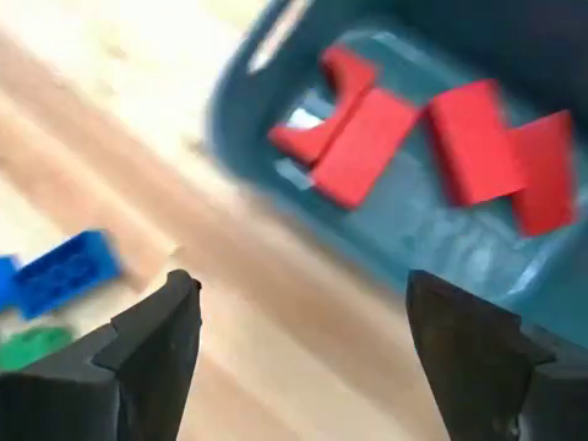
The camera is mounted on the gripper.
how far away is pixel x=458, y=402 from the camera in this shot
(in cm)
8.2
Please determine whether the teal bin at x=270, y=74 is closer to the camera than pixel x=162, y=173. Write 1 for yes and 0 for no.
1
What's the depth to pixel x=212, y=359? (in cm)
25.0
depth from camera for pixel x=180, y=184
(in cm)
25.5
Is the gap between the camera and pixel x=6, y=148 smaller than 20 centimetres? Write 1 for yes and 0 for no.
0
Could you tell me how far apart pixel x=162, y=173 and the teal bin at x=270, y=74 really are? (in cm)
10.0
